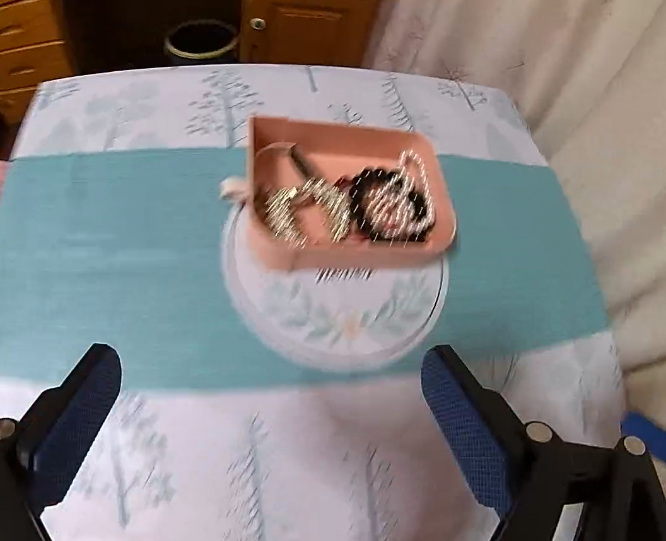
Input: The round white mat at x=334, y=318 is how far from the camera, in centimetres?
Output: 31.2 centimetres.
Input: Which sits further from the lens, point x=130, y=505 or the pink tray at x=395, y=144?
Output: The pink tray at x=395, y=144.
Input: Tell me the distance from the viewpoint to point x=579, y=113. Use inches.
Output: 16.5 inches.
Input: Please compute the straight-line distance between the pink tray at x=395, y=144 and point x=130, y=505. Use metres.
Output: 0.392 metres.
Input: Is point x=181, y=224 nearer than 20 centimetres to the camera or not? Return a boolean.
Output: False
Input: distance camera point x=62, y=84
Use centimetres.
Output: 34.2 centimetres.
